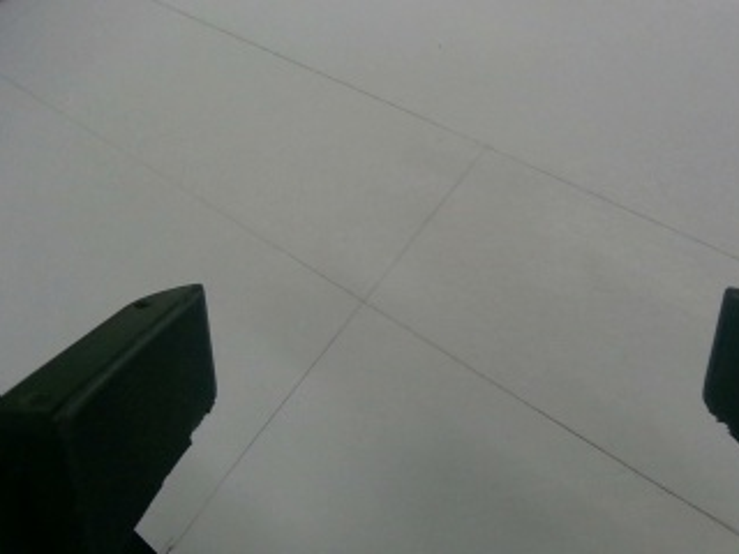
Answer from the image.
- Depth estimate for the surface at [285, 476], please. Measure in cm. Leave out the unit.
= 17.5
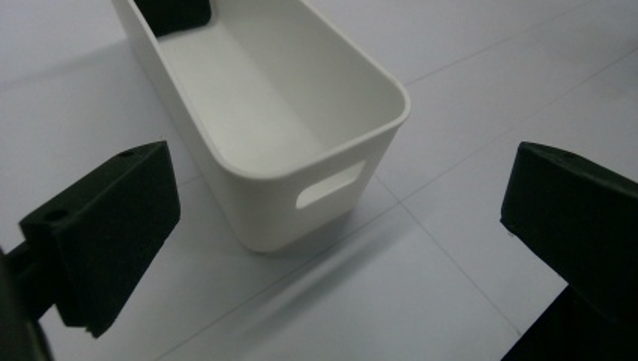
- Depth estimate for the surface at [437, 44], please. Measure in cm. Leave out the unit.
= 35.8
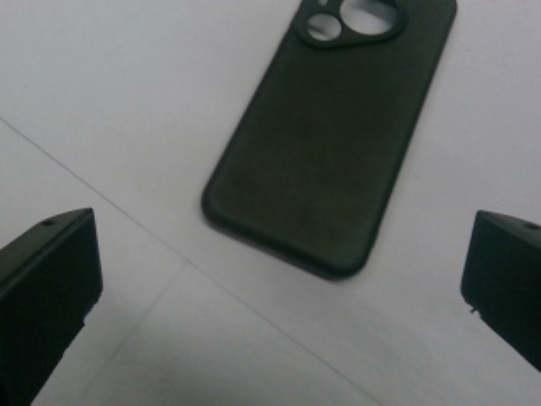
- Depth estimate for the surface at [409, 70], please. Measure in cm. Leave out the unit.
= 18.6
